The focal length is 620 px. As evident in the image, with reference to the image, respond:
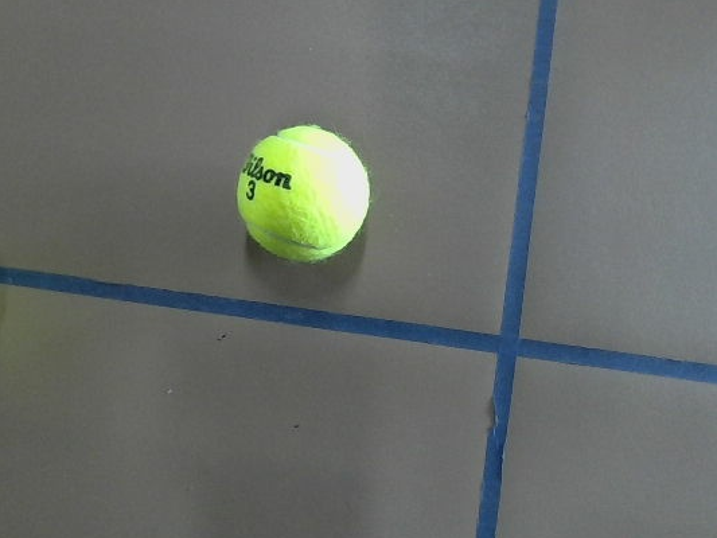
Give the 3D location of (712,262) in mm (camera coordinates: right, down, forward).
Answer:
(195, -3, 341)

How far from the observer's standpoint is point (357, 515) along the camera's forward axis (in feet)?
1.12

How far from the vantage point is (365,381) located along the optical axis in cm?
34.7

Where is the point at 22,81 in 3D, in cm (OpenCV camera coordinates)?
(-20.5, -11.5, 38.0)

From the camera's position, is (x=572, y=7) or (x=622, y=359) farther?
(x=572, y=7)

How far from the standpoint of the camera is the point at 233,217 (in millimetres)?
362

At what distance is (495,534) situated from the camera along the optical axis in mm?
334

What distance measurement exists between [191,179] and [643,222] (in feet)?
0.85

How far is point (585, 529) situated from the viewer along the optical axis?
33.2cm

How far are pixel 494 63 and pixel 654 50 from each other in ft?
0.30

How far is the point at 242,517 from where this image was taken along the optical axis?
0.34 m

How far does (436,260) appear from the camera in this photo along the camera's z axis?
1.152 feet

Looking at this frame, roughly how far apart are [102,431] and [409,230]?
0.21 metres

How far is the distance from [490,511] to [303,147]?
21.6 centimetres

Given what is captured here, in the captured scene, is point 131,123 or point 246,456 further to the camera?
point 131,123

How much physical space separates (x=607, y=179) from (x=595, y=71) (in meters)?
0.06

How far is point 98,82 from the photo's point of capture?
377mm

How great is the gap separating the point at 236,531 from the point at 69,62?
29.4 cm

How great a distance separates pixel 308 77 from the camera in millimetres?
368

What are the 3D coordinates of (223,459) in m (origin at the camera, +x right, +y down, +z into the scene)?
(-0.075, 0.106, 0.348)
